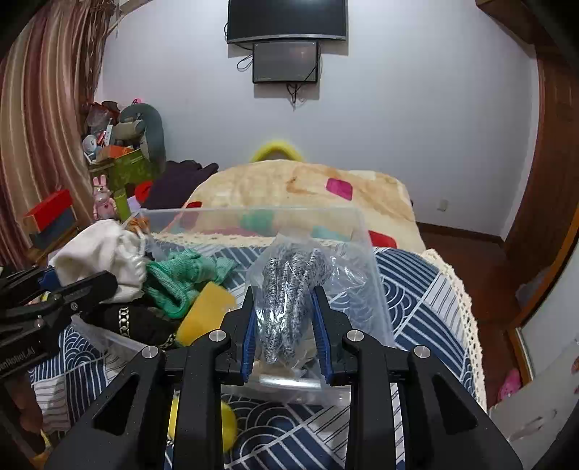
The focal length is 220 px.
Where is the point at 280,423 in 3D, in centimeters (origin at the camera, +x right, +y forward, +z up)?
(-0.2, 11.8, -12.8)

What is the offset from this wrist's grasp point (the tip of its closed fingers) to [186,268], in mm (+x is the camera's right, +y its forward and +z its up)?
(-81, 44, 13)

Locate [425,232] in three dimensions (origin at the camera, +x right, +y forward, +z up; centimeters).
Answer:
(113.9, 154.0, 6.3)

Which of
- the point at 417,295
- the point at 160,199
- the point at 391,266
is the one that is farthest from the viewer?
the point at 160,199

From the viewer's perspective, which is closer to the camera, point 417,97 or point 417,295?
point 417,295

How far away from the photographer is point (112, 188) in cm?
120.8

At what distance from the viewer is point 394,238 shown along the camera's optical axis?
0.510 m

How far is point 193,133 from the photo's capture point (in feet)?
4.662

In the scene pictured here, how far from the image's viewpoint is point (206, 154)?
59.46 inches

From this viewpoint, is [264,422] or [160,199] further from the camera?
[160,199]

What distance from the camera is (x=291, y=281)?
0.342 ft

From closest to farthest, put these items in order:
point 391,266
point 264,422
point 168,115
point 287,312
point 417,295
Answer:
point 287,312, point 264,422, point 417,295, point 391,266, point 168,115

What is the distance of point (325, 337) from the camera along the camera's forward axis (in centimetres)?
7.7

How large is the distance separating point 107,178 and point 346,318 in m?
1.726

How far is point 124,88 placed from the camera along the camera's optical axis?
1.197 m

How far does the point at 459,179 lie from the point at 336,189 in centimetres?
132.8

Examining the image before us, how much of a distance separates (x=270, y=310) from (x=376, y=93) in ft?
4.835

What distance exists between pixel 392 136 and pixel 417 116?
0.234 metres

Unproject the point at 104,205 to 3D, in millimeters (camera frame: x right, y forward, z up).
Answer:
(-842, 796, 161)

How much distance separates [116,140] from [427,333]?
2025 mm

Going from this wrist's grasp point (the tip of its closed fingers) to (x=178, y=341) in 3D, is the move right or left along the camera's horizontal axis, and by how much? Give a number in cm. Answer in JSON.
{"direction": "left", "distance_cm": 7.1}

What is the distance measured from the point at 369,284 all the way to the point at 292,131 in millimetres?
1395

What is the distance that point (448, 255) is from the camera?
1320mm

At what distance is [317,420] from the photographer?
0.387 ft

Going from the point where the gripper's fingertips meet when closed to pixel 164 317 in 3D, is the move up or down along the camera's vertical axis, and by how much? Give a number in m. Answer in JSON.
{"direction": "down", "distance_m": 0.019}

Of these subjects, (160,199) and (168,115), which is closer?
(160,199)

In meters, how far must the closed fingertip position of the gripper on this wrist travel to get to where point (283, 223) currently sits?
0.112
